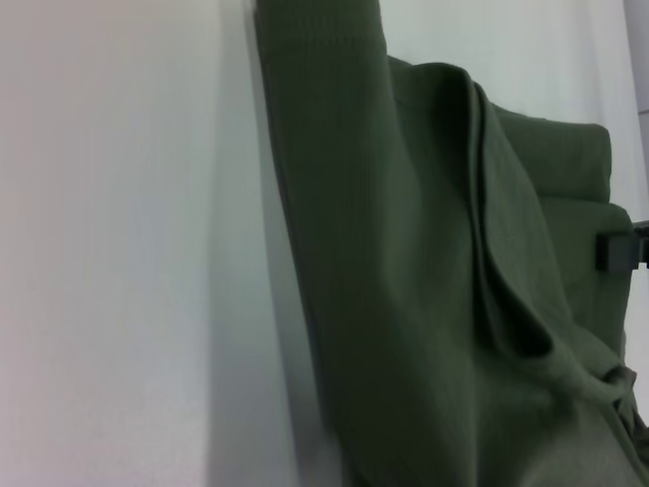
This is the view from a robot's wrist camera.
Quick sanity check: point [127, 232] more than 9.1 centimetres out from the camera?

Yep.

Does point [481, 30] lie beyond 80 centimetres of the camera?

Nope.

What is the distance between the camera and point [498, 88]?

36.1 centimetres from the camera.

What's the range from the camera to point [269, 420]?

17.8 centimetres, roughly.

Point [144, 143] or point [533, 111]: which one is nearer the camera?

Should be point [144, 143].

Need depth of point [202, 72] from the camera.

Looks like 17.4 centimetres.

